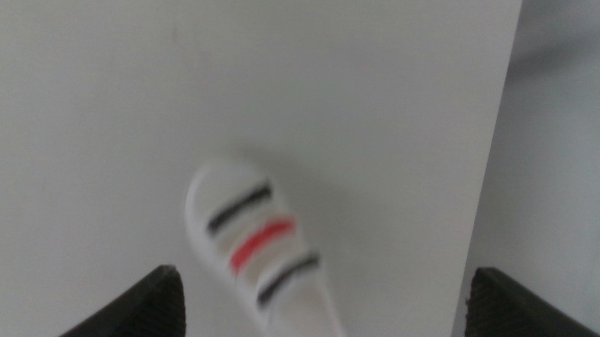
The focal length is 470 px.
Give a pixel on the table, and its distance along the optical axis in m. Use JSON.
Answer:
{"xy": [126, 110], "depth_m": 0.263}

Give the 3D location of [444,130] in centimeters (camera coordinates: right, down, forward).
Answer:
(10.1, -2.6, 33.0)

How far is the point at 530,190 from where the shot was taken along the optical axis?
18.40 inches

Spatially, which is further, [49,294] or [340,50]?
[340,50]

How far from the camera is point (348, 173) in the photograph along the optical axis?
0.302 m

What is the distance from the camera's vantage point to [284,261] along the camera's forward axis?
0.237 metres

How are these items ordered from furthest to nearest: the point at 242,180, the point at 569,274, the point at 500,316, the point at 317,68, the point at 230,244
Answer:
the point at 569,274 > the point at 317,68 > the point at 242,180 > the point at 230,244 > the point at 500,316

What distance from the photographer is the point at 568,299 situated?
41.1 cm

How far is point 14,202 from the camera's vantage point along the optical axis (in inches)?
9.51

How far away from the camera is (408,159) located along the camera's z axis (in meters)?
0.318

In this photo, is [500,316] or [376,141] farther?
[376,141]

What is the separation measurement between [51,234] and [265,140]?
127 millimetres

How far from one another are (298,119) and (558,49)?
337mm

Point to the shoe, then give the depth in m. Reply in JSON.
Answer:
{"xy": [261, 254], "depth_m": 0.234}

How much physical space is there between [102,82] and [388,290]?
0.699 feet

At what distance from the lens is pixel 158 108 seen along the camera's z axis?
0.269 metres

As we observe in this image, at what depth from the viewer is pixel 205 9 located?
0.283 m

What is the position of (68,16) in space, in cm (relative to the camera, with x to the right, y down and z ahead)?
(-12.7, -8.3, 25.8)

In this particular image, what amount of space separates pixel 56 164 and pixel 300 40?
0.160 meters
